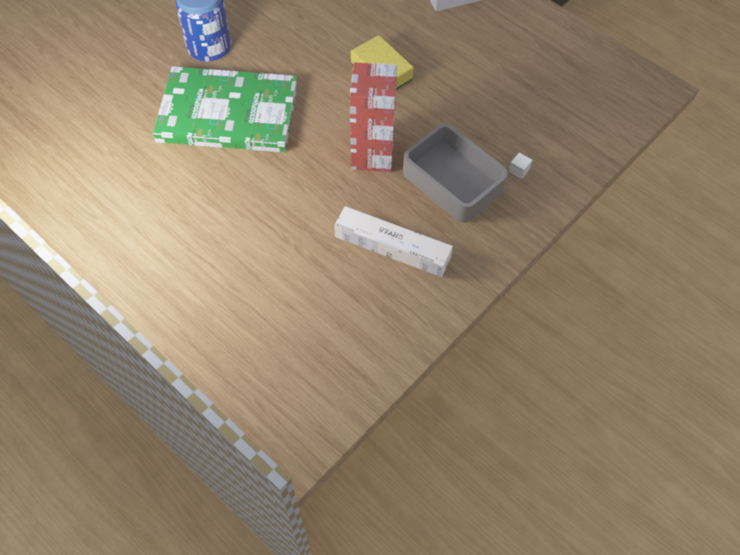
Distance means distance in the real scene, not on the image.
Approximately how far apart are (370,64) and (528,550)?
42.30 inches

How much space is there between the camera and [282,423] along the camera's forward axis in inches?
49.88

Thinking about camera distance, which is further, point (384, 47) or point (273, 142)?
point (384, 47)

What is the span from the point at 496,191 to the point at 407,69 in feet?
1.037

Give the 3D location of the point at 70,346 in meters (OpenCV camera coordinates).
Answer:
(-0.724, 0.167, 1.999)

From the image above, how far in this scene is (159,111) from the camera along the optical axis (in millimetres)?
1539

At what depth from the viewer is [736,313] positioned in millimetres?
2058

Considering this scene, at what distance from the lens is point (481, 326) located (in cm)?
203.6

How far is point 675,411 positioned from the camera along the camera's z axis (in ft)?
6.332

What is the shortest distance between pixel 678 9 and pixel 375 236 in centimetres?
171.8

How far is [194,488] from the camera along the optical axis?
1832mm

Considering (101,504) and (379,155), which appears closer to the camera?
(379,155)

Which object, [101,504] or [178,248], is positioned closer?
[178,248]

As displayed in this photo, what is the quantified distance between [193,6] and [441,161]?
0.539 metres

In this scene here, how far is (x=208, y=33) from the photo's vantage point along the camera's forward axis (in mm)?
1567

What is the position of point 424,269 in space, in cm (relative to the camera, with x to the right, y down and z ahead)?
(9.2, -1.3, 139.9)

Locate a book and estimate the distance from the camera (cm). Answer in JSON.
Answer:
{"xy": [226, 109], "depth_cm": 154.3}

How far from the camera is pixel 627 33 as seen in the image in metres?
2.535
